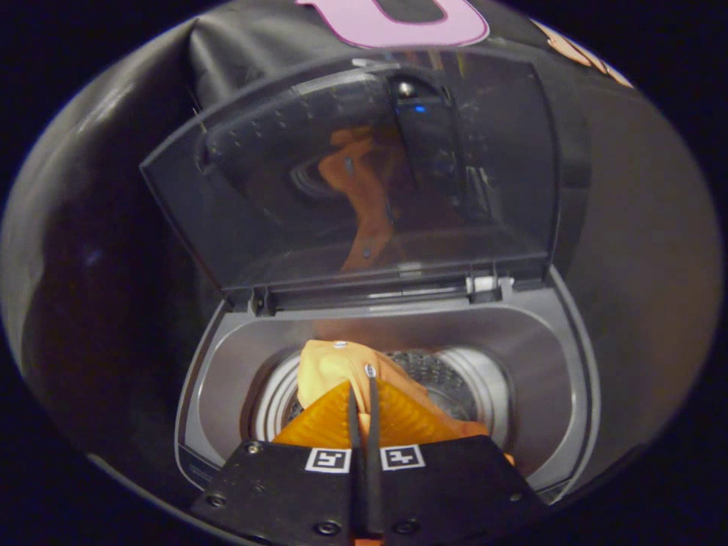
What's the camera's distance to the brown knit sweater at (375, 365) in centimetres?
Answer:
Can't see any brown knit sweater.
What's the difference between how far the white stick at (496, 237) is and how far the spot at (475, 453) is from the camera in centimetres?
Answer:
Not in this picture.
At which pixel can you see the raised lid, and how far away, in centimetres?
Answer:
(346, 174), 17.5 cm
